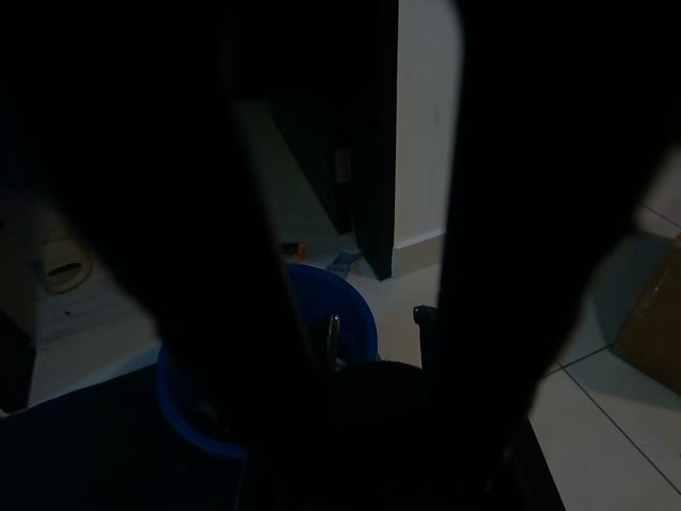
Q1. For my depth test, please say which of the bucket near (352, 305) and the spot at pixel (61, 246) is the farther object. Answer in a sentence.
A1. The spot at pixel (61, 246) is further.

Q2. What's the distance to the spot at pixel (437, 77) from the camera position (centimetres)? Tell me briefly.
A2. 67.8 centimetres or so.

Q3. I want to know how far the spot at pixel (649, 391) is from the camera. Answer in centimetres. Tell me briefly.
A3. Estimated at 75.0 centimetres.

